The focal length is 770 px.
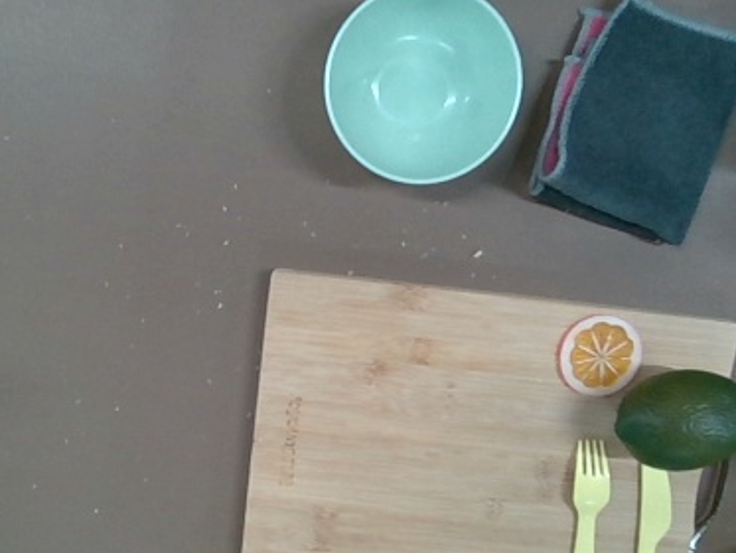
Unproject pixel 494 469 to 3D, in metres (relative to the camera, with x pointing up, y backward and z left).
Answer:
(-0.138, -0.552, -0.089)

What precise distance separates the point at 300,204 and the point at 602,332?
22.4cm

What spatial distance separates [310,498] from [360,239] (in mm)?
190

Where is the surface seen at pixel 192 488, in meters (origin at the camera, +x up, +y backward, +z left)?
(-0.157, -0.551, 0.130)

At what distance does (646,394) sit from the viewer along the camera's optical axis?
0.515m

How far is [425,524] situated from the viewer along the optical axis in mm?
556

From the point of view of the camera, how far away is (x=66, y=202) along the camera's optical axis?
51.3 cm

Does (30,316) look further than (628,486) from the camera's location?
No

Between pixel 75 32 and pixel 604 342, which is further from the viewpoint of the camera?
pixel 604 342

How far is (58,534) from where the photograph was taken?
54.9 centimetres

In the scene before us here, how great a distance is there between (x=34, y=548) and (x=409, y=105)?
1.393ft

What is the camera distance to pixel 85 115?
506 mm

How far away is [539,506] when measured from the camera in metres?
0.559

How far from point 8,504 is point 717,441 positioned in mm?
493

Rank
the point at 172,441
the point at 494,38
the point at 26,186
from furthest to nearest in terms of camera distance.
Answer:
the point at 172,441, the point at 26,186, the point at 494,38

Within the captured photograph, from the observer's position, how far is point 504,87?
48.0 centimetres

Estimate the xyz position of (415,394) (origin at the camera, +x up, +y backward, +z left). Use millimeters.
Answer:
(-83, -540, -32)

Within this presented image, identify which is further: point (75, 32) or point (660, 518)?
point (660, 518)

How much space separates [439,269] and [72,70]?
0.285 meters

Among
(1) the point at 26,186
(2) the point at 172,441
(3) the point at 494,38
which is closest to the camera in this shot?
(3) the point at 494,38

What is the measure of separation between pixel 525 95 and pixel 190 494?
0.369 meters

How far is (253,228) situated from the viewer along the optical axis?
527 millimetres

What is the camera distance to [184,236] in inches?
20.60
